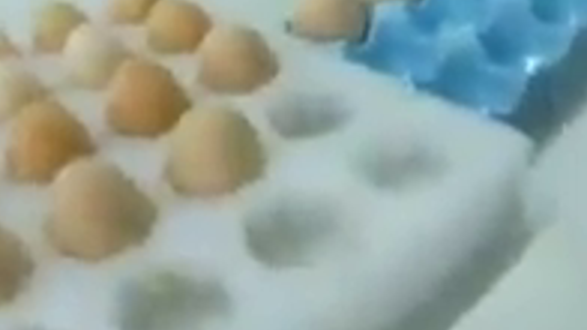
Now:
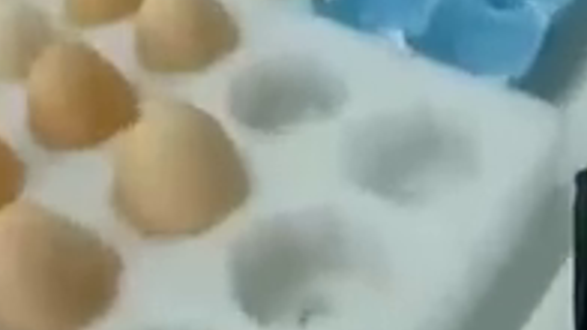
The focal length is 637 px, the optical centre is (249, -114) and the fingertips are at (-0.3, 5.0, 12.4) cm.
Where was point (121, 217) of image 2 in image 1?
[166, 183]
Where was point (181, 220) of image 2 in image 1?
[209, 185]
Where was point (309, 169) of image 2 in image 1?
[318, 162]
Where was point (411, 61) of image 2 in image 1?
[416, 96]
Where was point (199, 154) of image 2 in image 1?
[231, 143]
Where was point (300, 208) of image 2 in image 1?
[305, 187]
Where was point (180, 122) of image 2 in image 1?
[220, 122]
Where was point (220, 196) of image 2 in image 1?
[243, 173]
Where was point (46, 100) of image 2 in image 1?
[121, 98]
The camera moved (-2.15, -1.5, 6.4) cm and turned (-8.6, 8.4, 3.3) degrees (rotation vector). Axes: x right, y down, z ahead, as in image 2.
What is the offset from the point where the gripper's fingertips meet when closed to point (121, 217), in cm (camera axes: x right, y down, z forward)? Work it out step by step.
Same point in image 1: (166, 183)
Lens distortion: large, but it has little effect on this depth
Without the rotation = (166, 183) rotated by (8.6, -8.4, -3.3) degrees = (90, 86)
Parallax in y = 86 - 217 = -131 px
Pixels from centre = 86 - (-114) = 200 px
Depth = (focal length × move down - pixels from centre × move ahead) / parallax = (637 × (-1.5) - 200 × 6.4) / (-131) = (-955.5 - 1280) / (-131) = -2235.5 / (-131) = 17.1 cm
Right of the camera ≈ -3.9 cm
Down from the camera ≈ 10.0 cm
From the fingertips = (right, down, depth) - fingertips = (-3.9, 10.0, 17.1) - (-0.3, 5.0, 12.4) = (-3.6, 5.0, 4.7) cm
Between the fingers? no
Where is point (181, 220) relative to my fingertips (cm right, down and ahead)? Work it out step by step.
Same point in image 1: (209, 185)
Lens distortion: large, but it has little effect on this depth
Without the rotation = (209, 185) rotated by (8.6, -8.4, -3.3) degrees = (133, 84)
Parallax in y = 84 - 220 = -136 px
Pixels from centre = 84 - (-114) = 198 px
Depth = (focal length × move down - pixels from centre × move ahead) / parallax = (637 × (-1.5) - 198 × 6.4) / (-136) = (-955.5 - 1267.2) / (-136) = -2222.7 / (-136) = 16.3 cm
Right of the camera ≈ -2.0 cm
Down from the camera ≈ 9.5 cm
From the fingertips = (right, down, depth) - fingertips = (-2.0, 9.5, 16.3) - (-0.3, 5.0, 12.4) = (-1.7, 4.5, 3.9) cm
Between the fingers? no
